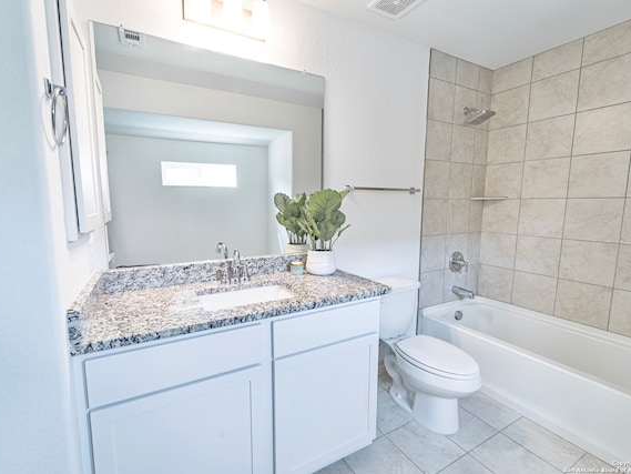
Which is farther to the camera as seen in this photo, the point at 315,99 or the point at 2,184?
the point at 315,99

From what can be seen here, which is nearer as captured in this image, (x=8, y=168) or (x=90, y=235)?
(x=8, y=168)

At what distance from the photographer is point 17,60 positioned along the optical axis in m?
0.59

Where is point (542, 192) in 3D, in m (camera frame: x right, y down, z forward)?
(1.66, -0.33, 2.20)

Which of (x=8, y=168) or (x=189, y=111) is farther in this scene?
(x=189, y=111)

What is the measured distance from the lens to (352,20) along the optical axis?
172 centimetres

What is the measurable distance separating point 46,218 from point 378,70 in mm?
1880

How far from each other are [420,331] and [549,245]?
111 cm

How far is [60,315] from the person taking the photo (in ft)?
2.25

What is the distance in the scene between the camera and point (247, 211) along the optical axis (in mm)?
1511

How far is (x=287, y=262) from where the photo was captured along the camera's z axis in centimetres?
161

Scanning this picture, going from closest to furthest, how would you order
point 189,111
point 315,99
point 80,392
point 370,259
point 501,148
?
1. point 80,392
2. point 189,111
3. point 315,99
4. point 370,259
5. point 501,148

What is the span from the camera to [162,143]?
1.27 meters

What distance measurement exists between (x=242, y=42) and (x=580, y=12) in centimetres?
189

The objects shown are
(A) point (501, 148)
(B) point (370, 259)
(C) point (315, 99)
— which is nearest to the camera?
(C) point (315, 99)

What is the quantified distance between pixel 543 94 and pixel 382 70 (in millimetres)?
1234

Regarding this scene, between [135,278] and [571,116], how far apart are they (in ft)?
9.23

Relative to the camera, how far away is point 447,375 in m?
1.46

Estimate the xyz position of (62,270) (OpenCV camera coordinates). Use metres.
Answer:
(-0.64, 0.08, 0.71)

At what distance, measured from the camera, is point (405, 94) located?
198 cm

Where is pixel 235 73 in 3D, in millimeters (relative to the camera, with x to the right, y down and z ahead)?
(-401, -814, 1435)

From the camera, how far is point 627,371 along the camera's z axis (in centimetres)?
182

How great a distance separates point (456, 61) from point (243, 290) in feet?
7.31
